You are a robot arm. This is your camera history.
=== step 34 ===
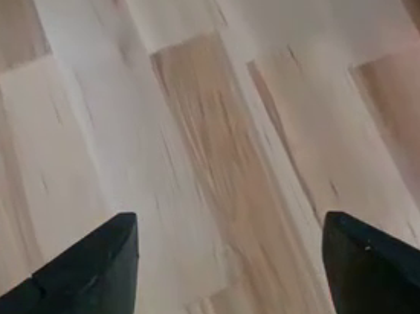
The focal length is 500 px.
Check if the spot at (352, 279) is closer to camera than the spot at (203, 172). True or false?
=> true
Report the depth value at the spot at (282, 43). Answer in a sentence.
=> As far as I can tell, the spot at (282, 43) is 0.253 meters from the camera.
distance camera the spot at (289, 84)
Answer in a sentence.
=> The range from the camera to the spot at (289, 84) is 0.248 meters.
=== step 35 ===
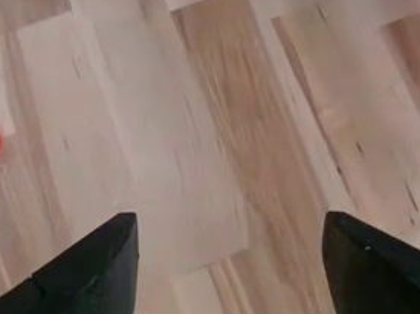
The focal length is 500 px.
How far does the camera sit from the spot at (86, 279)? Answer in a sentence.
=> Relative to the camera, the spot at (86, 279) sits at a depth of 0.073 meters.
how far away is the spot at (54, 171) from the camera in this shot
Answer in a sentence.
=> The camera sees the spot at (54, 171) at a depth of 0.226 meters.
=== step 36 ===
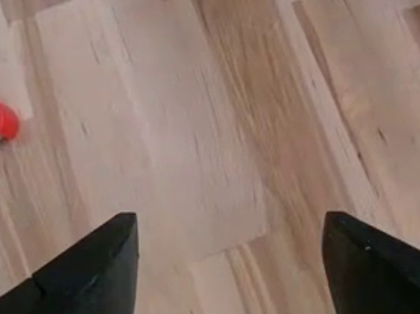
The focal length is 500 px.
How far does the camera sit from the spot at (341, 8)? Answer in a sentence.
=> The distance between the lens and the spot at (341, 8) is 0.236 meters.
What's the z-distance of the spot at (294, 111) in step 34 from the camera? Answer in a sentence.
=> The distance between the lens and the spot at (294, 111) in step 34 is 0.245 meters.
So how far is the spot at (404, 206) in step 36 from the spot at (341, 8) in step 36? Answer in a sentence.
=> The spot at (404, 206) in step 36 and the spot at (341, 8) in step 36 are 0.097 meters apart.
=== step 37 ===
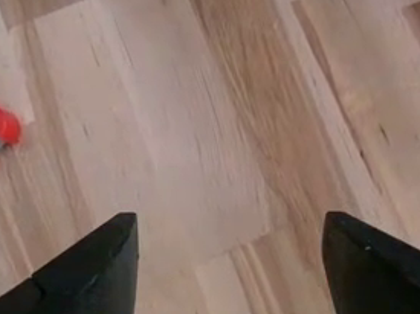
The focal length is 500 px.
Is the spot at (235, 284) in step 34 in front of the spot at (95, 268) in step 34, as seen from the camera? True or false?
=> false
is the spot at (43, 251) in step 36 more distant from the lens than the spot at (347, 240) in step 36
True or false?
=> true
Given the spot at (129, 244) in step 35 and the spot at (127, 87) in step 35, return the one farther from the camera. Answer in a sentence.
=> Checking the spot at (129, 244) in step 35 against the spot at (127, 87) in step 35, the farther from the camera turns out to be the spot at (127, 87) in step 35.
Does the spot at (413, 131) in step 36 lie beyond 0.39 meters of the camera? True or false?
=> false
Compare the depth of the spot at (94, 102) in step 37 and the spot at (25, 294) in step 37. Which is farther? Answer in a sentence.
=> Seen from the camera, of the spot at (94, 102) in step 37 and the spot at (25, 294) in step 37 the further one is the spot at (94, 102) in step 37.
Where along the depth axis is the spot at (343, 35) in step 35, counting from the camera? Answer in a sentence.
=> The spot at (343, 35) in step 35 sits 0.240 meters from the camera.
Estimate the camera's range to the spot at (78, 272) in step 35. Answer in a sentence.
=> The depth of the spot at (78, 272) in step 35 is 0.076 meters.
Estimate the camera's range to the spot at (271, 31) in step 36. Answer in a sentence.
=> In camera coordinates, the spot at (271, 31) in step 36 has a depth of 0.235 meters.
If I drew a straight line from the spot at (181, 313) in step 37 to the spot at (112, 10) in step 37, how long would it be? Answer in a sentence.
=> A straight line from the spot at (181, 313) in step 37 to the spot at (112, 10) in step 37 would be 0.146 meters long.
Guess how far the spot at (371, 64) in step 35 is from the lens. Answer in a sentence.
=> The spot at (371, 64) in step 35 is at a depth of 0.238 meters.
